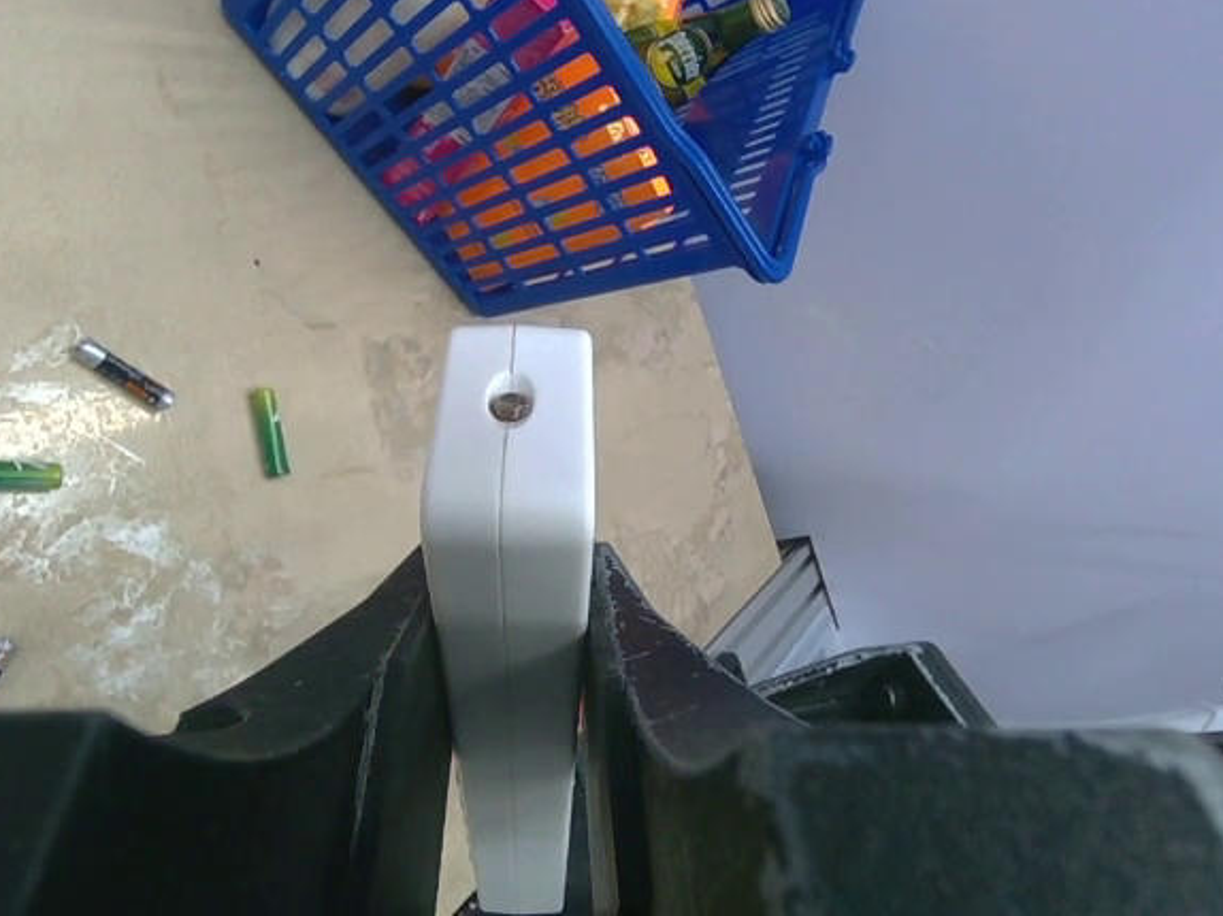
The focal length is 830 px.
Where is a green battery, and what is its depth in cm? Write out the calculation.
Location: (263, 399)
Edges: (261, 388), (277, 476)
Span in pixels = sqrt((277 - 261)^2 + (476 - 388)^2) = 89 px
Physical span: about 4.3 cm
Depth = focal length * physical span / span in pixels = 830 * 4.3 / 89 = 40.1 cm
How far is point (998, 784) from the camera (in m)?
0.032
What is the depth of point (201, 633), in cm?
36.1
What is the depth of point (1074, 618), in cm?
68.7
